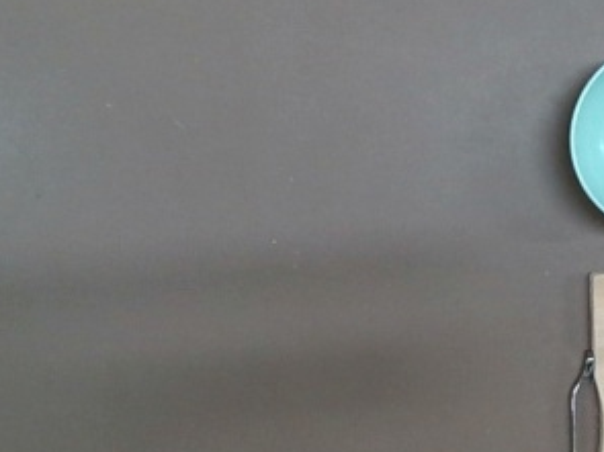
(1) Compute the depth of the spot at 238,228 in camera coordinates.
(A) 290 millimetres
(B) 625 millimetres
Solution: B
(2) From where this photo was taken, how far away is the spot at 336,256?
(A) 612 millimetres
(B) 921 millimetres
(C) 1386 millimetres
(D) 2087 millimetres
Solution: A
(3) The spot at 447,64: less than 1100 millimetres from camera?
(A) No
(B) Yes
Solution: B
(4) Using depth, how far is the spot at 551,117 from the spot at 80,140?
(A) 360 millimetres
(B) 615 millimetres
(C) 1051 millimetres
Solution: A
(5) i need the depth for the spot at 76,148
(A) 305 millimetres
(B) 1367 millimetres
(C) 2892 millimetres
(D) 646 millimetres
Solution: D
(6) distance camera the spot at 551,117
(A) 2190 millimetres
(B) 1118 millimetres
(C) 570 millimetres
Solution: C
(7) How much is the distance from the spot at 336,256 to the spot at 76,148?
(A) 115 millimetres
(B) 217 millimetres
Solution: B
